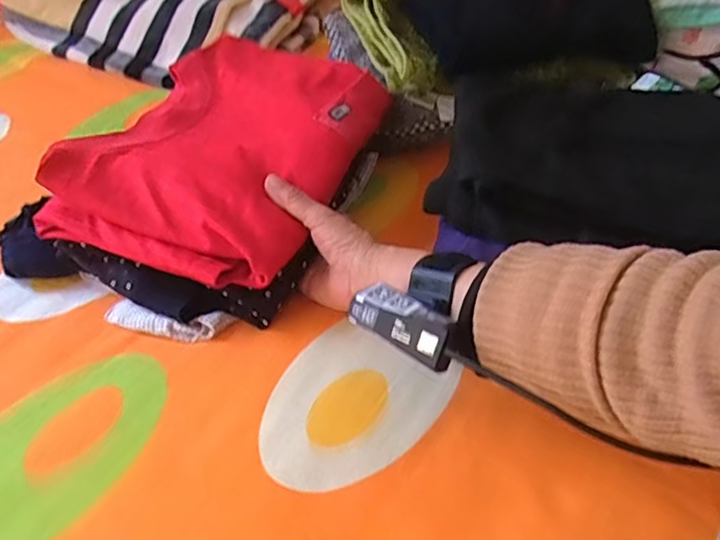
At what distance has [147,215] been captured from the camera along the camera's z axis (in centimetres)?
46.8

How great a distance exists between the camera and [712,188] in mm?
449

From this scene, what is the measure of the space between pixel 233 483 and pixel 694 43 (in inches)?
28.55

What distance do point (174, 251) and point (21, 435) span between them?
16.3 centimetres

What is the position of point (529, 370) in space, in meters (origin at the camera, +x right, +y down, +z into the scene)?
(0.095, 0.056, 0.334)

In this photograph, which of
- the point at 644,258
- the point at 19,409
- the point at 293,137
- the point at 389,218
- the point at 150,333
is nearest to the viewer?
the point at 644,258

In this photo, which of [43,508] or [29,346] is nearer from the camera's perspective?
[43,508]

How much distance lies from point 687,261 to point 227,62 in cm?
49.4

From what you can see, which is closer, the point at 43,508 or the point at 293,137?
the point at 43,508

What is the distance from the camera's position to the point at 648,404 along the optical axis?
29.1 centimetres

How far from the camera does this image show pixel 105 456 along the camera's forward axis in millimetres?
399

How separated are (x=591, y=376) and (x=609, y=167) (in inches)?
9.01

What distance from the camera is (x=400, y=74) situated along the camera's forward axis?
0.600 metres

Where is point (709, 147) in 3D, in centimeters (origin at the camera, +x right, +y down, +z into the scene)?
(28.8, -10.1, 49.1)

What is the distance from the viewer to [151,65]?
0.784 metres

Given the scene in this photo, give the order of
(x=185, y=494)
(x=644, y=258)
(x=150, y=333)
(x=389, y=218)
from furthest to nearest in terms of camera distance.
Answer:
(x=389, y=218) → (x=150, y=333) → (x=185, y=494) → (x=644, y=258)

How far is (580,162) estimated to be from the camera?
47.3 centimetres

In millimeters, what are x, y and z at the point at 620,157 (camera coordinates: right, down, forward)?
(210, -91, 480)

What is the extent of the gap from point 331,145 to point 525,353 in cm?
27.9

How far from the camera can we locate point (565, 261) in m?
0.332

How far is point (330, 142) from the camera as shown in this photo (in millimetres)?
531

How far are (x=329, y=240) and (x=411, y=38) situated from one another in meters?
0.285

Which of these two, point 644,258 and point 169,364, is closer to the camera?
point 644,258
